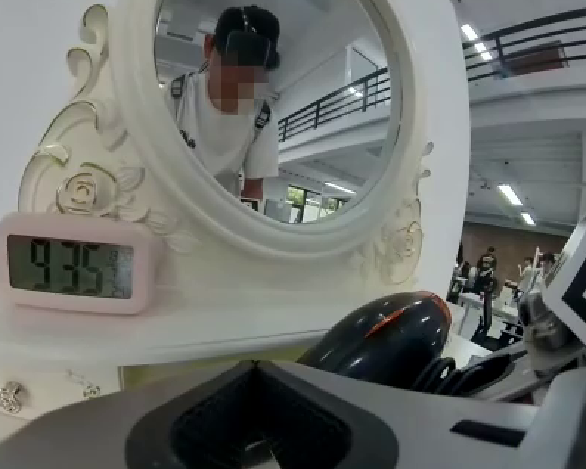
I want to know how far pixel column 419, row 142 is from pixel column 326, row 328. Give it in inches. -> 15.8in
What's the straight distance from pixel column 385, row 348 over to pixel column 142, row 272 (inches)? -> 7.6in
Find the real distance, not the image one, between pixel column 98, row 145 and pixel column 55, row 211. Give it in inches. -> 3.2in
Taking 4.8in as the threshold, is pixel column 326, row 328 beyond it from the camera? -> yes
